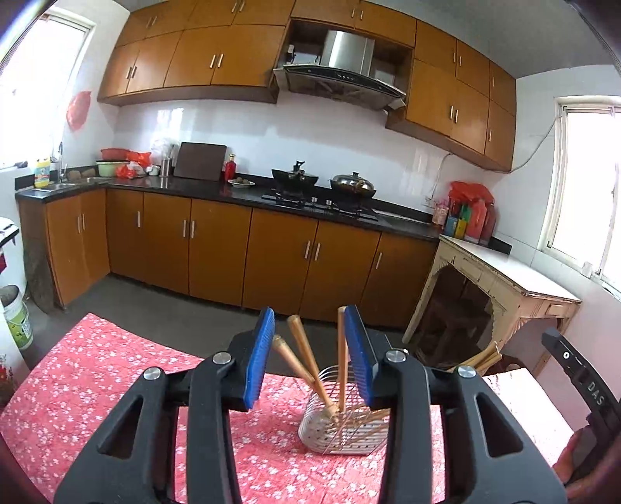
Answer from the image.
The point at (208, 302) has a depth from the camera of 1.53 m.
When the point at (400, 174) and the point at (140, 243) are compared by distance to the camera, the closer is the point at (140, 243).
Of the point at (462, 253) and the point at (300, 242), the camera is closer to the point at (462, 253).
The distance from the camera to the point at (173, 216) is 1.27 m.
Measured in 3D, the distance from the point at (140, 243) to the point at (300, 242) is 1.09 m.
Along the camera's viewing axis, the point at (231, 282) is 1.44 m out.
